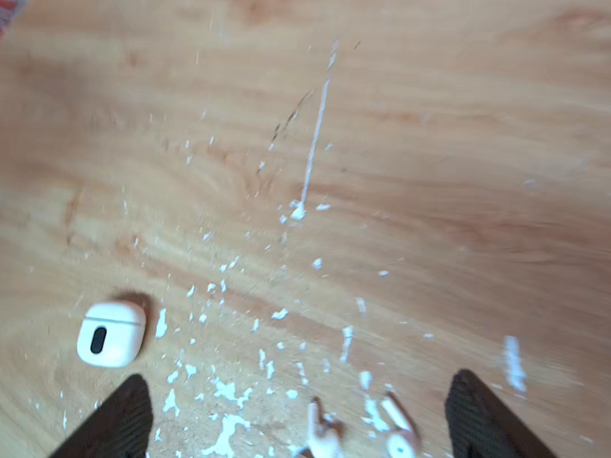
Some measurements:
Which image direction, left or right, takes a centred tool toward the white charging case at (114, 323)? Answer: left
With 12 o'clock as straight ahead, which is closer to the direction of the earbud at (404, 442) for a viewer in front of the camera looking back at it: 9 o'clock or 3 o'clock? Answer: 9 o'clock
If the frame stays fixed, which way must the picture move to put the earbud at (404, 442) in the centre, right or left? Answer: left
